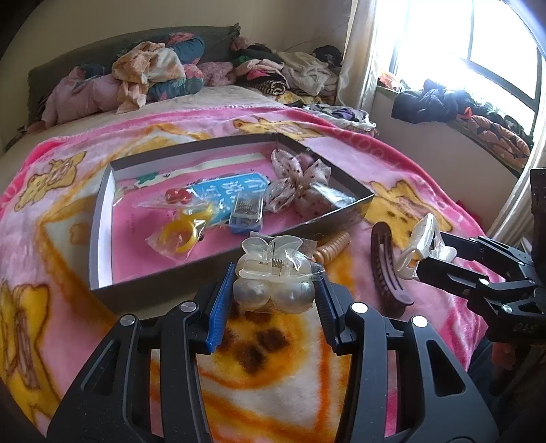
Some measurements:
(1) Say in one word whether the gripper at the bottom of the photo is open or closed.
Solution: Open
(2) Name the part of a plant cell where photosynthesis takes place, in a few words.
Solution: The chloroplast
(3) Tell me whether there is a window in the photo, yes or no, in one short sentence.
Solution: Yes, there is a window in the photo.
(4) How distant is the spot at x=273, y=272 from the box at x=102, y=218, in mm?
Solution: 196
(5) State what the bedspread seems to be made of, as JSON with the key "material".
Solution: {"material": "fabric"}
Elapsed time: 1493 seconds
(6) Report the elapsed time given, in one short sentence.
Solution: The elapsed time is 1493 seconds.
